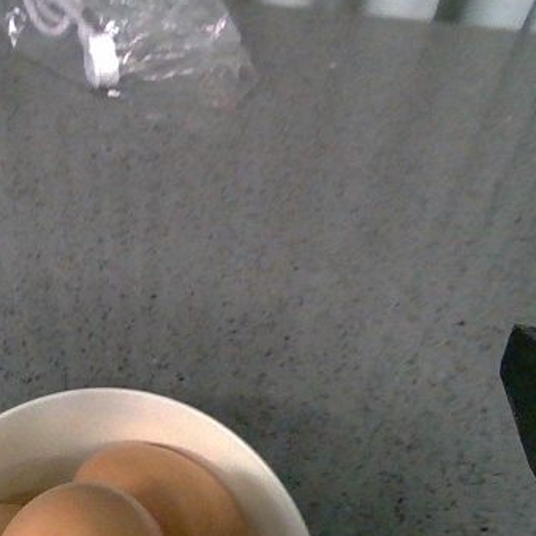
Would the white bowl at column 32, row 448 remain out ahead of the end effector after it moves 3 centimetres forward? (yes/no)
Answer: Yes.
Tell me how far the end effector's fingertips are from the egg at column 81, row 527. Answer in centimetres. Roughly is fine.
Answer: 6 centimetres.
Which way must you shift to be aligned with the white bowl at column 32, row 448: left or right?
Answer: Left.
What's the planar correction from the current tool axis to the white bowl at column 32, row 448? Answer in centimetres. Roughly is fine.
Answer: 5 centimetres to the left and 9 centimetres down.
